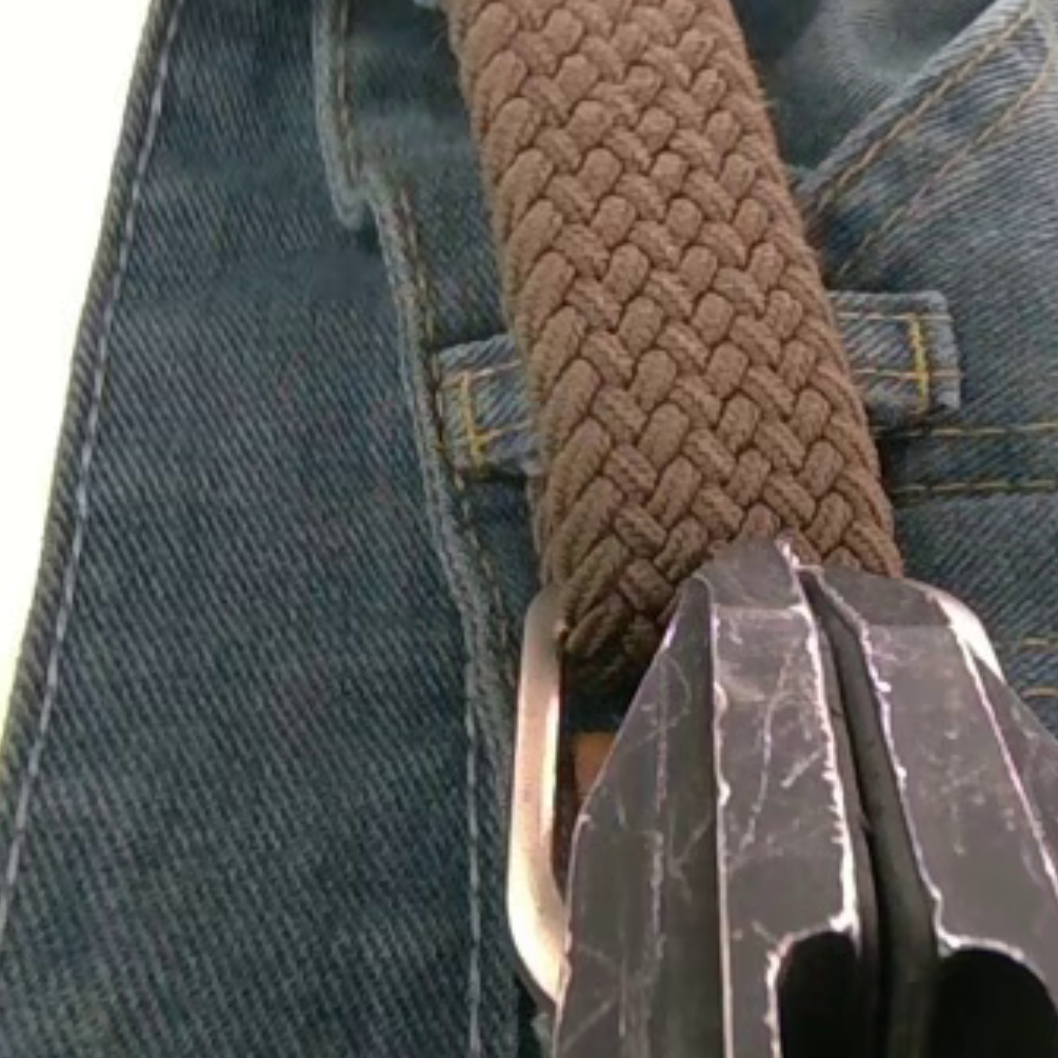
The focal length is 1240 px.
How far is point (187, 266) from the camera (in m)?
0.143
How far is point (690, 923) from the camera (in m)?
0.058
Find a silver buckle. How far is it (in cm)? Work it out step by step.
Position in the image: (535, 784)
Endpoints: (533, 601), (537, 999)
Size in pixels = sqrt((537 - 533)^2 + (999 - 601)^2) = 398 px
Actual size: about 3.0 cm
Distance from the camera = focal length * actual size / size in pixels = 1240 * 3.0 / 398 = 9.3 cm
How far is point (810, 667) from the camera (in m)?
0.071
